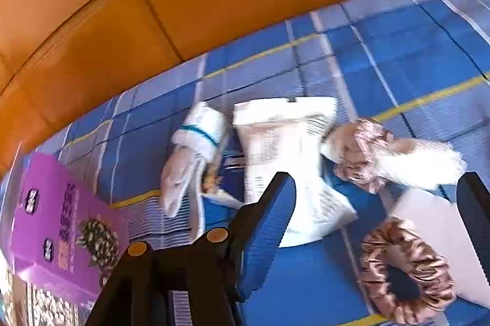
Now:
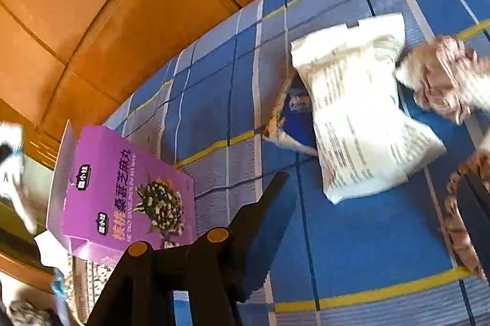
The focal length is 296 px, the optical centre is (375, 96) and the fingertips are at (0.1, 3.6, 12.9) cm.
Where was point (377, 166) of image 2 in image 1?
[299, 225]
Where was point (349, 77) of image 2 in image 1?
[282, 144]
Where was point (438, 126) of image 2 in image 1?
[354, 195]
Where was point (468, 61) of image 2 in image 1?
[383, 142]
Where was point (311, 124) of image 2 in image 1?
[244, 184]
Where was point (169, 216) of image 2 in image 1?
[107, 254]
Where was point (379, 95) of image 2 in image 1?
[306, 163]
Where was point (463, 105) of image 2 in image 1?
[376, 178]
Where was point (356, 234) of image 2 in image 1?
[281, 283]
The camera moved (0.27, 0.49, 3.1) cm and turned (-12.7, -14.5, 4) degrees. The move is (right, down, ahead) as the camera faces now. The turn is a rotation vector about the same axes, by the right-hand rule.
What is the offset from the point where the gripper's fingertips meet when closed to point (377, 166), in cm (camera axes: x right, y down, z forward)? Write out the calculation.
Match in image 1: (299, 225)
Lens distortion: too large to triangulate
Depth by eye ≈ 16.9 cm
Right of the camera = (x - centre x) × depth / focal length = (377 - 375) × 16.9 / 296 = 0.1 cm
Down from the camera = (y - centre y) × depth / focal length = (166 - 96) × 16.9 / 296 = 4.0 cm
From the fingertips = (right, down, depth) - fingertips = (0.1, 4.0, 16.9) - (0.1, 3.6, 12.9) = (0.0, 0.4, 4.0) cm
Between the fingers? no
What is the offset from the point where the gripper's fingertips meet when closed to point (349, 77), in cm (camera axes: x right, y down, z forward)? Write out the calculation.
Match in image 1: (282, 144)
Lens distortion: too large to triangulate
Depth by eye ≈ 18.0 cm
Right of the camera = (x - centre x) × depth / focal length = (349 - 375) × 18.0 / 296 = -1.6 cm
Down from the camera = (y - centre y) × depth / focal length = (77 - 96) × 18.0 / 296 = -1.2 cm
From the fingertips = (right, down, depth) - fingertips = (-1.6, -1.2, 18.0) - (0.1, 3.6, 12.9) = (-1.7, -4.8, 5.1) cm
Between the fingers? no
